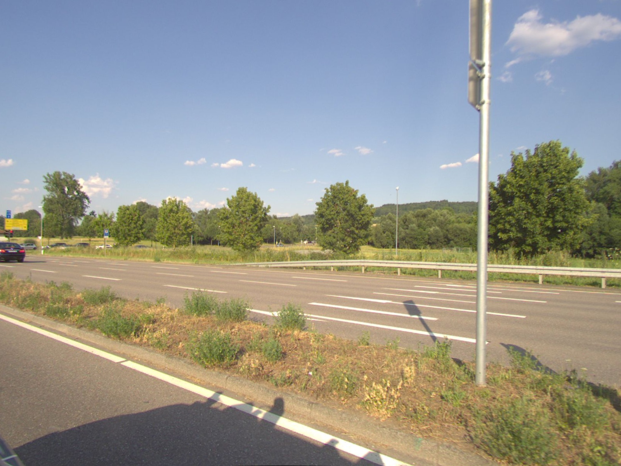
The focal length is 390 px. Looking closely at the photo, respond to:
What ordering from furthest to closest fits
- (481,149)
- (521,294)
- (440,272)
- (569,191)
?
(569,191)
(440,272)
(521,294)
(481,149)

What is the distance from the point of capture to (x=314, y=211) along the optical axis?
127ft

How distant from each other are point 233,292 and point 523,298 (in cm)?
882

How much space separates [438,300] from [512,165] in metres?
23.1

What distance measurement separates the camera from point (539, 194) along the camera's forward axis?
2653cm

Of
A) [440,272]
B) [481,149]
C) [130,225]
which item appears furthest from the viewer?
[130,225]

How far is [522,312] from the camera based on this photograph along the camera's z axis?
936 centimetres

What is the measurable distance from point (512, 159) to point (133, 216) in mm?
57953

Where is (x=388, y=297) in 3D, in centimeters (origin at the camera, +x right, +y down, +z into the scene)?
(224, 182, 1143)

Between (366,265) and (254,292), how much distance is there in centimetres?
1030

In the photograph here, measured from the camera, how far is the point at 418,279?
18.6 m

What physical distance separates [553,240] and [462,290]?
59.8ft

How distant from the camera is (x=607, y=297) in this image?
43.7 ft

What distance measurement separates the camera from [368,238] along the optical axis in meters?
40.0

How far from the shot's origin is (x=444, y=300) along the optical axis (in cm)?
1107

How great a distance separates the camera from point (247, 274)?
21.7m

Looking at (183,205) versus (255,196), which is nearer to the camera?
(255,196)

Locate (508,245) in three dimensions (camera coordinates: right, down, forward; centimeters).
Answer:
(1407, 85, 2865)

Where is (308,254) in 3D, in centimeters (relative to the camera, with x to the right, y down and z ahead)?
(-16, 160, 2895)

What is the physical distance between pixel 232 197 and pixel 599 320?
43.5m

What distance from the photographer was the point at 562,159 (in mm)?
27227
